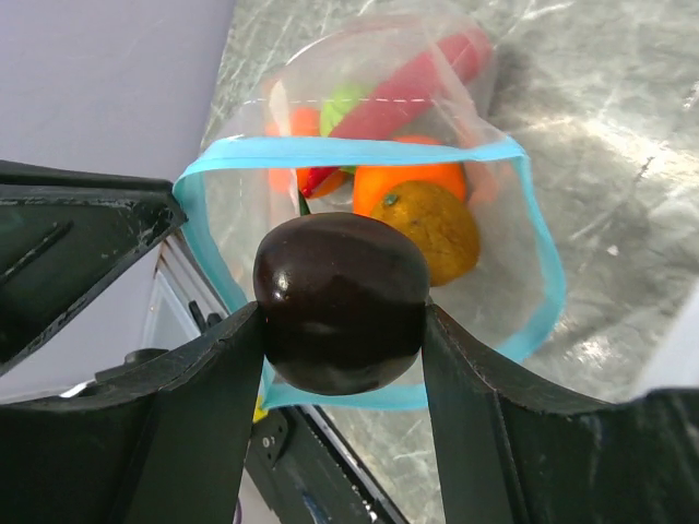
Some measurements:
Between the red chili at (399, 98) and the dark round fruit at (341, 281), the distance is 0.178 meters.
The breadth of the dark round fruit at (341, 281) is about 0.052 meters.
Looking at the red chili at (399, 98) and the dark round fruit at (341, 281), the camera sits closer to the dark round fruit.
